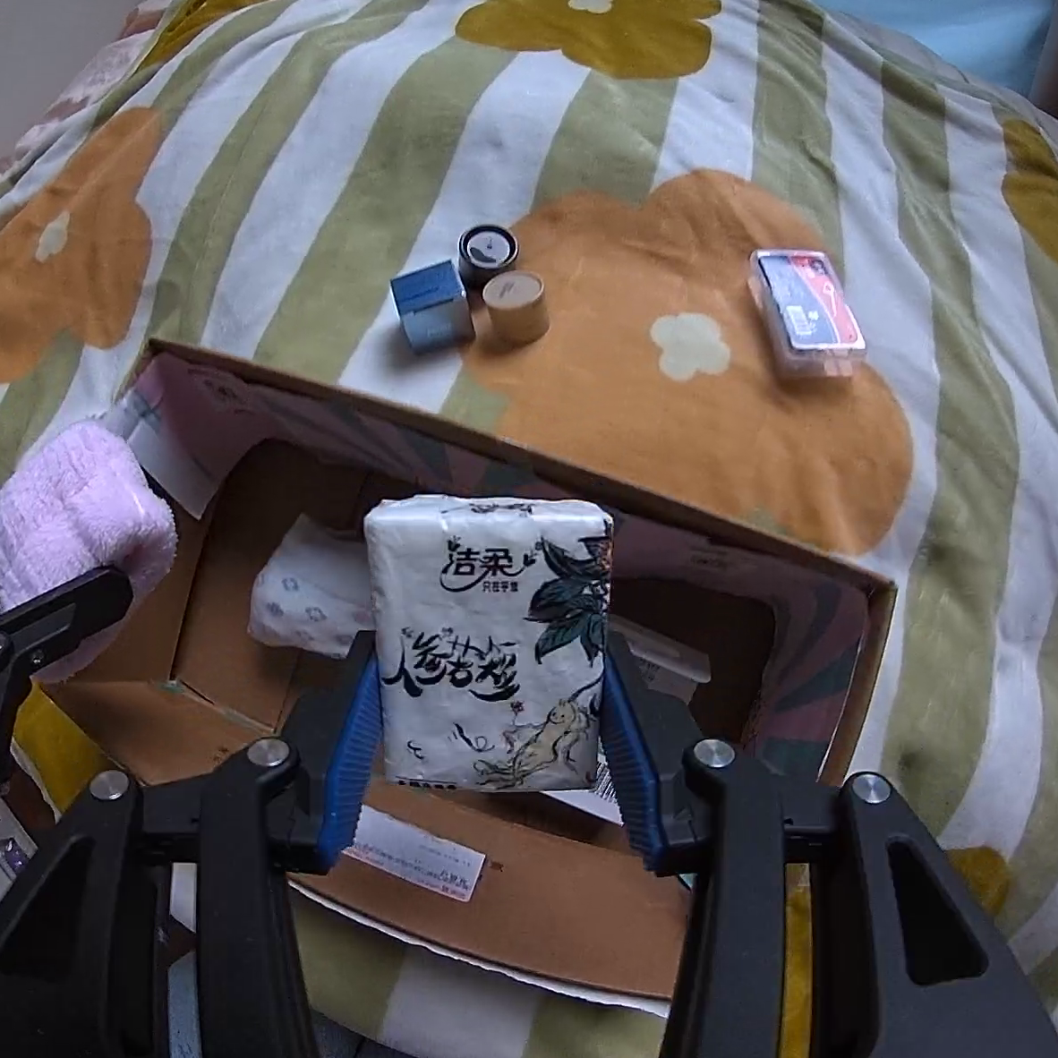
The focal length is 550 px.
Operator: If objects in the photo were listed from top to bottom, which of the black cylinder located at [486, 252] or the white tissue pack would come later?
[A] the black cylinder
[B] the white tissue pack
Robot: B
Operator: A curtain is lowered over the photo from its top edge. Which of the tan cylinder located at [517, 306] or the white tissue pack gets covered first?
[A] the tan cylinder
[B] the white tissue pack
Robot: A
Operator: Moving a pointer leftward across the image, is the tan cylinder located at [517, 306] reached after the white patterned packet located at [307, 606]?
[A] no
[B] yes
Robot: A
Operator: To push the white tissue pack toward the white patterned packet located at [307, 606], should I put my hand on the left or right side of the white tissue pack, as seen from the camera?
[A] right
[B] left
Robot: A
Operator: In standard image coordinates, is the x value of the card case located at [808, 315] greater than half the image width?
[A] no
[B] yes
Robot: B
